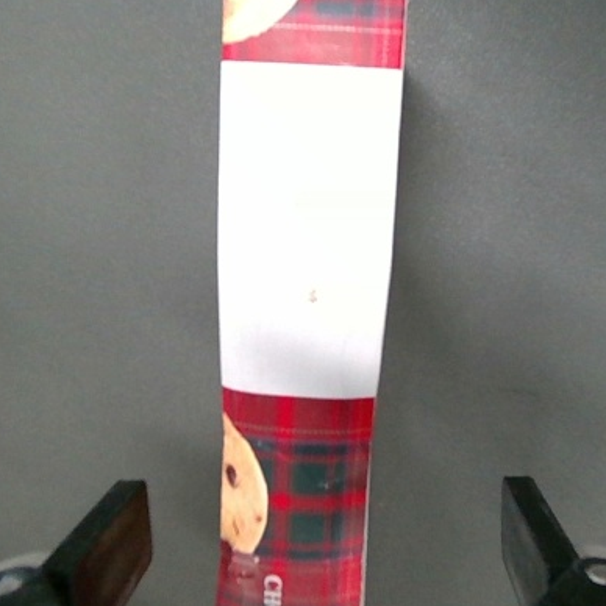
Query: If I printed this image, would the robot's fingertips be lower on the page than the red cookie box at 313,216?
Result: yes
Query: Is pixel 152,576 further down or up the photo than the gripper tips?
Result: down
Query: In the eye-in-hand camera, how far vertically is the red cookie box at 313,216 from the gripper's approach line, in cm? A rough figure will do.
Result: up by 7 cm
